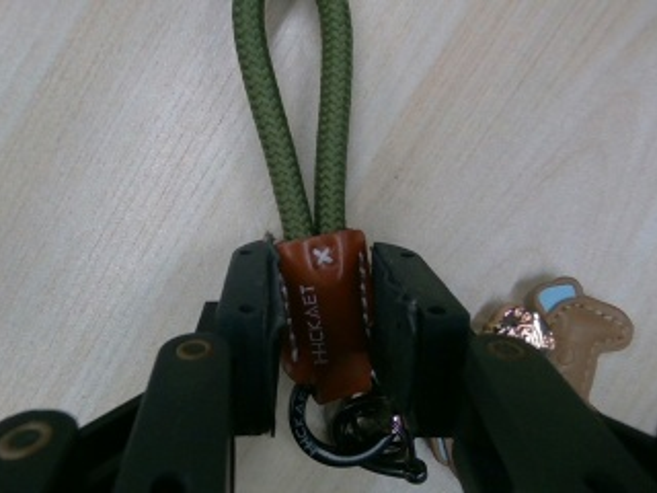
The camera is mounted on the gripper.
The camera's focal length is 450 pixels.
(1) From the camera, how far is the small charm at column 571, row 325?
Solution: 11.6 centimeters
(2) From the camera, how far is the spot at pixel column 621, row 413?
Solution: 12.7 centimeters
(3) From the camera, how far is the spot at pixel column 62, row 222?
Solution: 11.1 centimeters
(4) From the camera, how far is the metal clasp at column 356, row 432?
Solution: 9.6 centimeters
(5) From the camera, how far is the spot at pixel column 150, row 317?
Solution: 11.4 centimeters
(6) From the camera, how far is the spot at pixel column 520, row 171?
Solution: 12.2 centimeters
